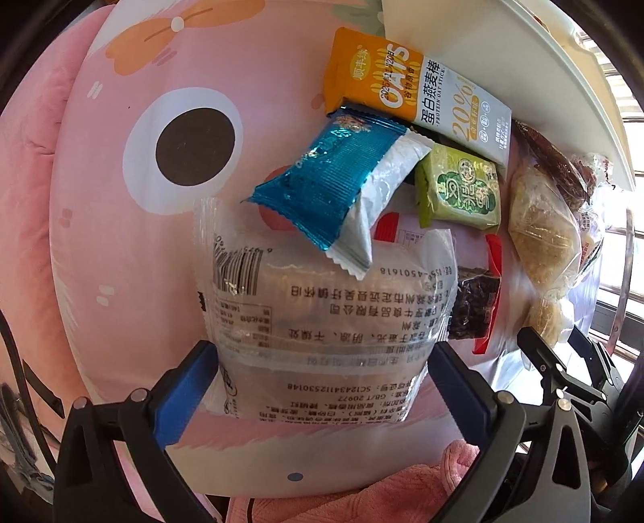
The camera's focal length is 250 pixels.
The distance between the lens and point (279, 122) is 101 millimetres.
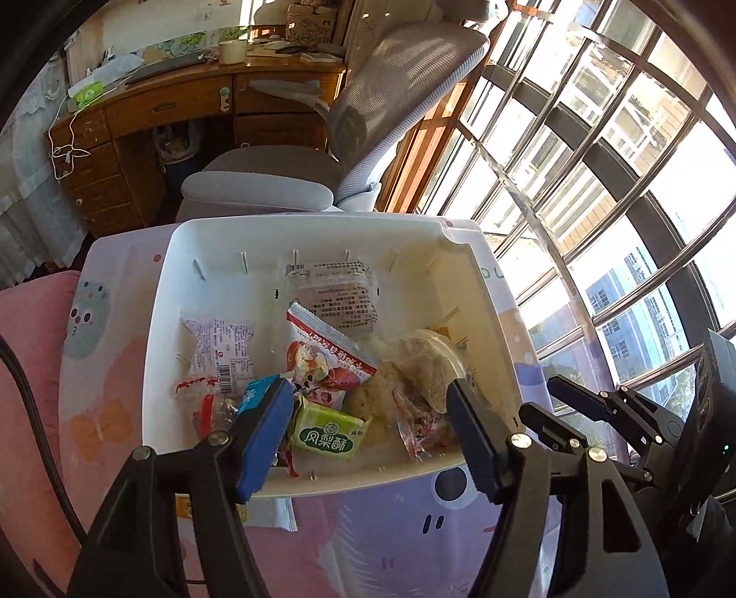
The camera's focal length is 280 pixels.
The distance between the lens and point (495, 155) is 514 millimetres.
